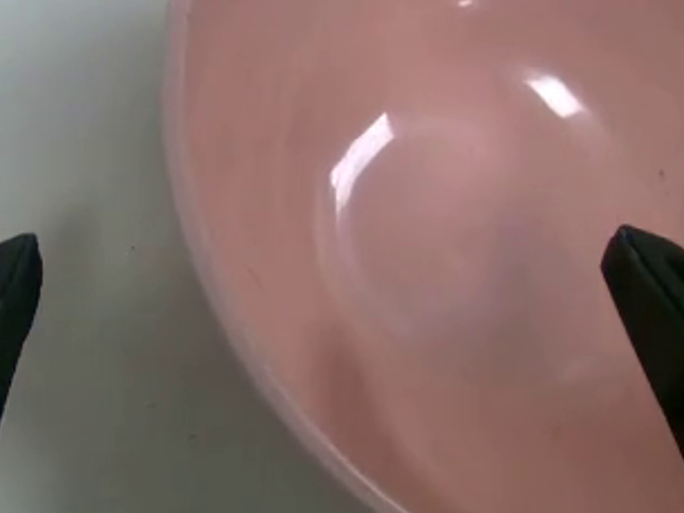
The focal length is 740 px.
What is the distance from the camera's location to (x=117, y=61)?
0.19 meters

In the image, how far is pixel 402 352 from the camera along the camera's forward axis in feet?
0.57

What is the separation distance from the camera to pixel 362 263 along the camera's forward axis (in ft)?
0.58

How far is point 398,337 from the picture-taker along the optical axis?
175mm

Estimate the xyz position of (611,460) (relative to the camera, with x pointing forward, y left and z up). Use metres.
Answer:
(0.152, -0.055, -0.042)

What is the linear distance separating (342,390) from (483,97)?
85 mm

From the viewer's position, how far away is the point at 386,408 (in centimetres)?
16.3

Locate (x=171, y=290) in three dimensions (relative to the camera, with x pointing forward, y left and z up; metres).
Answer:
(0.181, 0.043, -0.008)

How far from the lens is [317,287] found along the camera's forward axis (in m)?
0.17

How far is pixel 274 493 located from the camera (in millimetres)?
173

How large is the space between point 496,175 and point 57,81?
11.8 centimetres

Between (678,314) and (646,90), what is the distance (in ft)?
0.29

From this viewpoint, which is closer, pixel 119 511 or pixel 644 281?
pixel 644 281

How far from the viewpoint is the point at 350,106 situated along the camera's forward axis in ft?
0.60

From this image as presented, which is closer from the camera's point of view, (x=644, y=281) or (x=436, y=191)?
(x=644, y=281)

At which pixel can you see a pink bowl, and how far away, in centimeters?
(572,225), 19.3 centimeters

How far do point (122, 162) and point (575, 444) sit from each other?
0.13 meters
